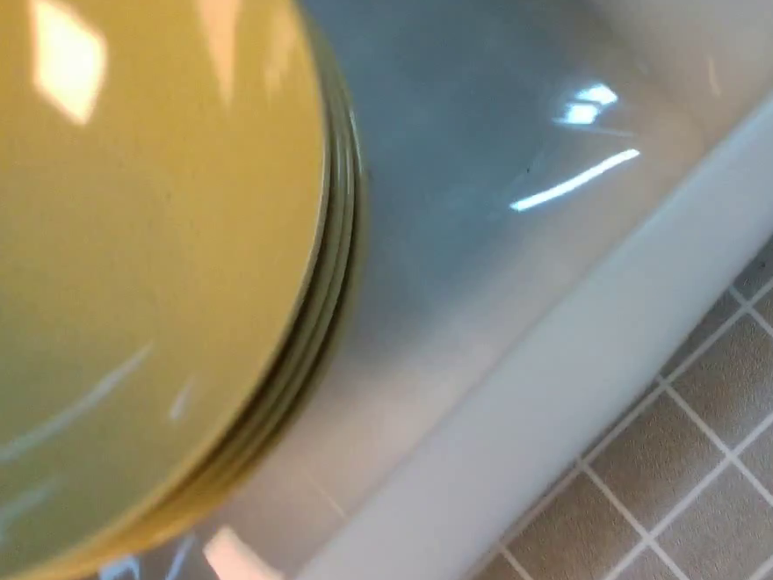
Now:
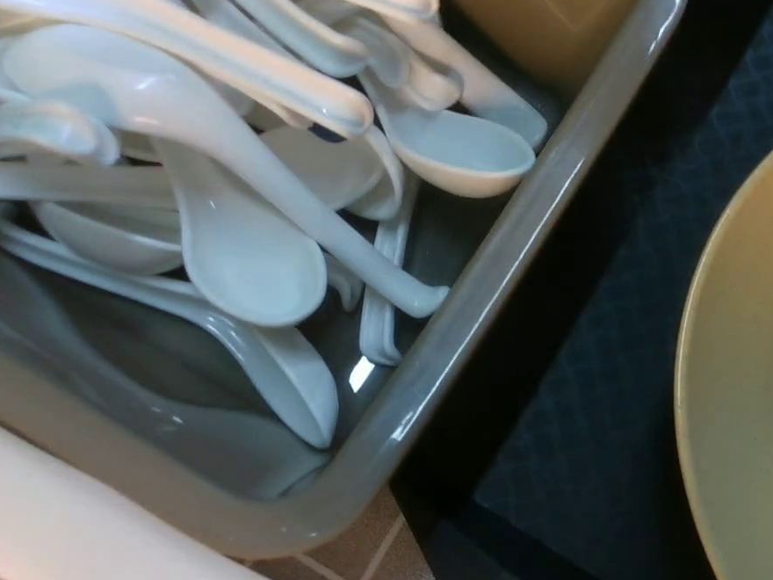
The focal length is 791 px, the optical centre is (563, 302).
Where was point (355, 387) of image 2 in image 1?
out of view
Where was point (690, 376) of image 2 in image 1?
out of view
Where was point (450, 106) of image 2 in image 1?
out of view
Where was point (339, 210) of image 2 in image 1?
out of view
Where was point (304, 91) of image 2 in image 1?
out of view
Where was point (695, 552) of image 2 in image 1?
out of view
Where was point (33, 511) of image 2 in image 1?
out of view
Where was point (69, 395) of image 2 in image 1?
out of view
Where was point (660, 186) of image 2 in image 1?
out of view
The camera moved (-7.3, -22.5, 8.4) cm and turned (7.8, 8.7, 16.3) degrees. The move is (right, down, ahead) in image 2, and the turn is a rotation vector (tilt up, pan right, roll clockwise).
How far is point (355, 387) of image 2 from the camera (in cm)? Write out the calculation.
In image 1: out of view, so can't triangulate
Depth by eye ≈ 29.4 cm
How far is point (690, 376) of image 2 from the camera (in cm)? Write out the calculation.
In image 1: out of view, so can't triangulate
Depth by eye ≈ 22.6 cm
